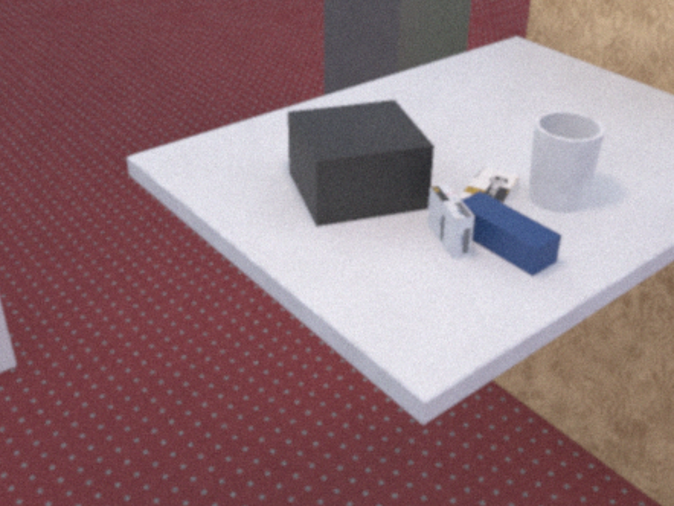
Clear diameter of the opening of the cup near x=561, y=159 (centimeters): 7.1 centimetres
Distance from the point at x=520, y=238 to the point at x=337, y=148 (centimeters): 22.6 centimetres
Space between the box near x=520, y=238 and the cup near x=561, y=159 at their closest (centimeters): 7.5 centimetres
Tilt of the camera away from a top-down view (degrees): 55 deg
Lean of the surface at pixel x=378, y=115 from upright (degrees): 90 deg
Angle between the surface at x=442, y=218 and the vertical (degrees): 0 deg
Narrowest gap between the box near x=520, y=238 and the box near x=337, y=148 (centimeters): 4.8 centimetres
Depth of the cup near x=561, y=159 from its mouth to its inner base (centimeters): 9.1 centimetres
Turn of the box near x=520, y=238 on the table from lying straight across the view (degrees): 51 deg
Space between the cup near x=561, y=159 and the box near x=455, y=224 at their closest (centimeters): 12.1 centimetres
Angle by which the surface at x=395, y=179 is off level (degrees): 90 deg
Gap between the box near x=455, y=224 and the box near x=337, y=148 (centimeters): 3.2 centimetres
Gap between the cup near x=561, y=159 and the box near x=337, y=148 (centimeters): 12.5 centimetres
